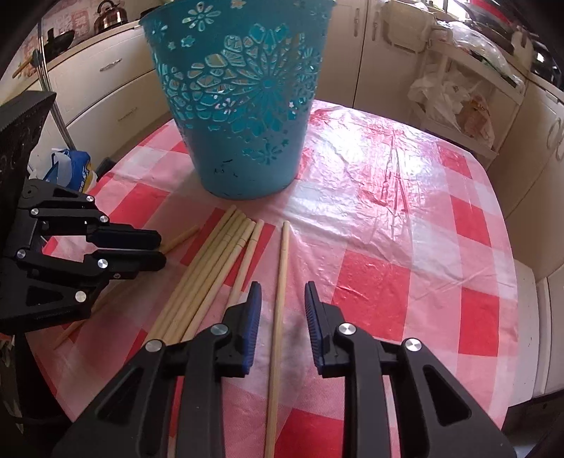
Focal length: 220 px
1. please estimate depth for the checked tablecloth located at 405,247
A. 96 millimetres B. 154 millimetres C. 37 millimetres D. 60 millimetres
B.
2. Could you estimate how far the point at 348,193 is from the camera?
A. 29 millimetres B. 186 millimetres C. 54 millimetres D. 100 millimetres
B.
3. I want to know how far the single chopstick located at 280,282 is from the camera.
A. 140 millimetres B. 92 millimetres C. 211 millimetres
A.
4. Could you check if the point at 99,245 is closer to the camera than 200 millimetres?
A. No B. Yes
B.
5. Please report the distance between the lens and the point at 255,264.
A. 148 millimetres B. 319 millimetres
A.
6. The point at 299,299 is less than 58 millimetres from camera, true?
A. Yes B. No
B.
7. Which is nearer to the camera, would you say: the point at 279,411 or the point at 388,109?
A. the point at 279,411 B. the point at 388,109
A.
